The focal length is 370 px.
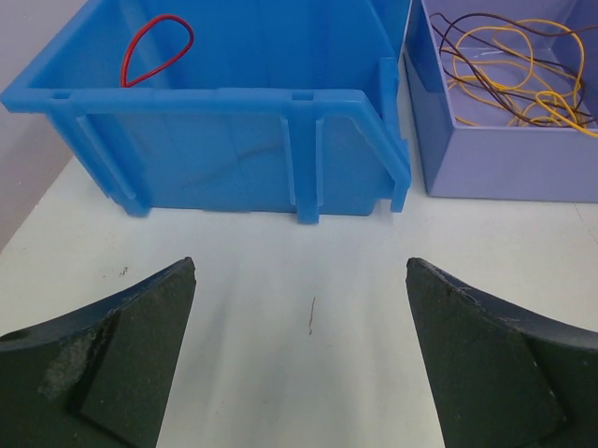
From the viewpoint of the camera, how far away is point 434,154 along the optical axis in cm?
27.4

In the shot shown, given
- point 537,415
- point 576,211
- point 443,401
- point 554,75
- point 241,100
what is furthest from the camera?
point 554,75

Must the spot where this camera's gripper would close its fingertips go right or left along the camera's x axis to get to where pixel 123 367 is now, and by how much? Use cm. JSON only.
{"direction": "left", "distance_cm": 4.3}

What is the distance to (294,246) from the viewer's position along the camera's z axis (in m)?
0.269

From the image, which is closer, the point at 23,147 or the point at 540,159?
the point at 540,159

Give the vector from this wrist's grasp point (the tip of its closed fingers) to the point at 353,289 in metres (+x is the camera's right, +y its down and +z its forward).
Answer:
(0.037, 0.025, 0.097)

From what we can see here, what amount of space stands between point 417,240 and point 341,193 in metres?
0.067

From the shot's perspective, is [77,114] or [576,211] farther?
[576,211]

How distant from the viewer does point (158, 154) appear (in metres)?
0.236

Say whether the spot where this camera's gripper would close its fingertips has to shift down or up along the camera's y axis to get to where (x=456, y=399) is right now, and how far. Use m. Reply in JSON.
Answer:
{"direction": "down", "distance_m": 0.031}

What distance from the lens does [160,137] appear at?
0.728 feet

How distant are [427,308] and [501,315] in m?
0.037

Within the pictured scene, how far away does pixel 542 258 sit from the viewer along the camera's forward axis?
25.6 centimetres

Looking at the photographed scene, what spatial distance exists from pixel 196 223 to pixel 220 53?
0.504 feet

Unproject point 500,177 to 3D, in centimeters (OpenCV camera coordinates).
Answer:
(14.7, -3.6, 26.8)

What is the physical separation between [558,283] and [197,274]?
0.247 m

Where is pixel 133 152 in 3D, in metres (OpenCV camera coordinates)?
(-0.110, -0.048, 0.235)

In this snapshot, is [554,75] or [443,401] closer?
[443,401]

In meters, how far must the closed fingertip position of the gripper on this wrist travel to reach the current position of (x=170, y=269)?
0.049

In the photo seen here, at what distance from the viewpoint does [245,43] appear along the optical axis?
310 millimetres

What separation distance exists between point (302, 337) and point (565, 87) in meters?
0.354

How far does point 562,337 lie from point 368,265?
0.184 m

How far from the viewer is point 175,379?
0.215 m

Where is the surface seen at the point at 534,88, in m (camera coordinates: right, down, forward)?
(0.236, -0.141, 0.367)

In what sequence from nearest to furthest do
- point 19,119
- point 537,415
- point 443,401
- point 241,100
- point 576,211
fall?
point 537,415 < point 443,401 < point 241,100 < point 576,211 < point 19,119

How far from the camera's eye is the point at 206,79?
33.9cm

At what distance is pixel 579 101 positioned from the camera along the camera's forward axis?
32.9 cm
